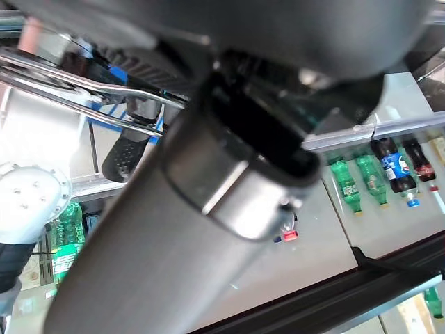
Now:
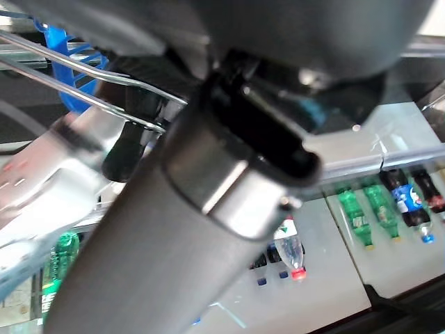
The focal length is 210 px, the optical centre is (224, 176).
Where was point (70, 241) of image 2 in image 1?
[73, 210]
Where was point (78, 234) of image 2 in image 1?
[80, 203]
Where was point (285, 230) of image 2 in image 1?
hidden
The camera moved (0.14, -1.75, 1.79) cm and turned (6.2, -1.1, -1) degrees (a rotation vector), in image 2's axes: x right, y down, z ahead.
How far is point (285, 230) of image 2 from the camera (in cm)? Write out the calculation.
Same point in image 1: hidden, so can't triangulate
Estimated depth ≈ 49.9 cm
